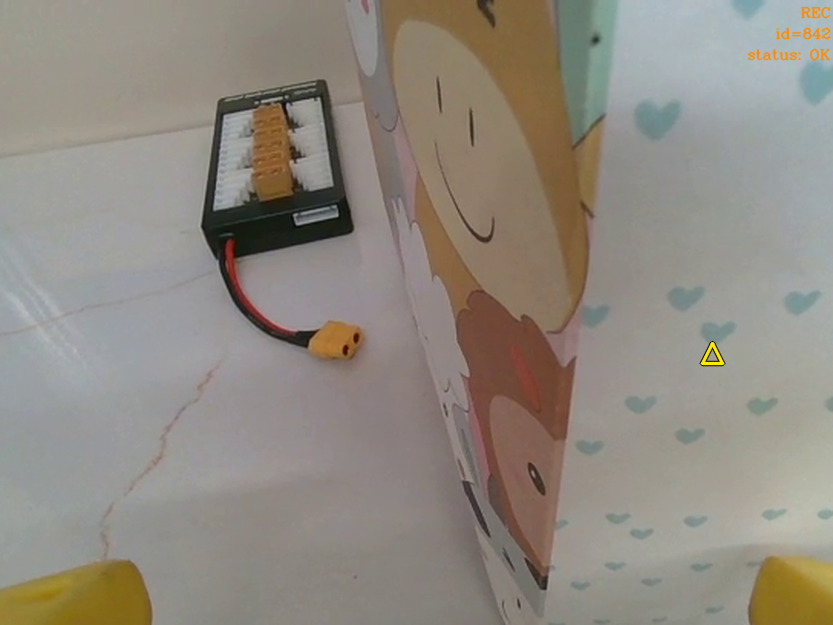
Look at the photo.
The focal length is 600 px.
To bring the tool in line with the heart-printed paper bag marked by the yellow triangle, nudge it right.
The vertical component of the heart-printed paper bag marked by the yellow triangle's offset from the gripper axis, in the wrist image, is 0.044 m up.
